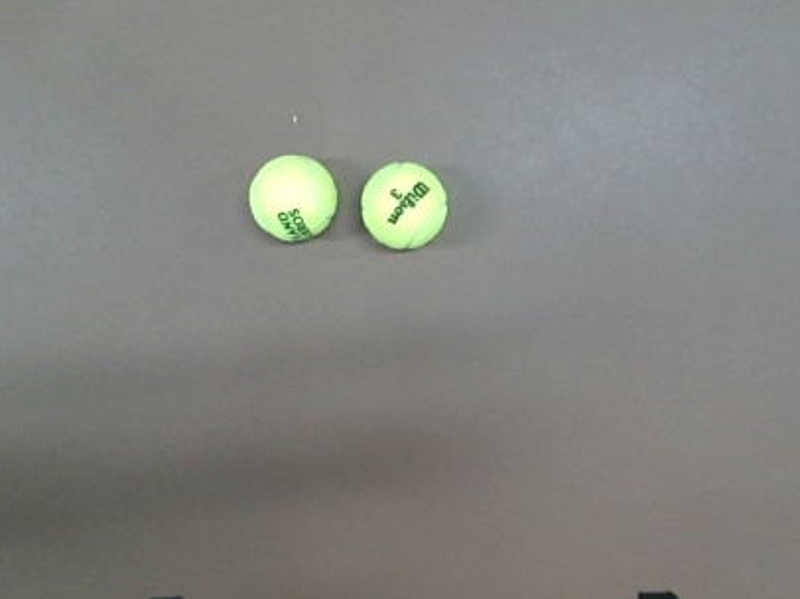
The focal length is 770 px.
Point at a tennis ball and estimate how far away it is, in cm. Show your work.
Position in the image: (290, 190)
Edges: (249, 199), (337, 199)
Apparent span = 337 - 249 = 88 px
True span ≈ 6.9 cm
Distance = focal length · true span / apparent span = 770 · 6.9 / 88 = 60.4 cm
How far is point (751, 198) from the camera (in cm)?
63.1
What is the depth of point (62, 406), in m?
0.679
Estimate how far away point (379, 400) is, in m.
0.668
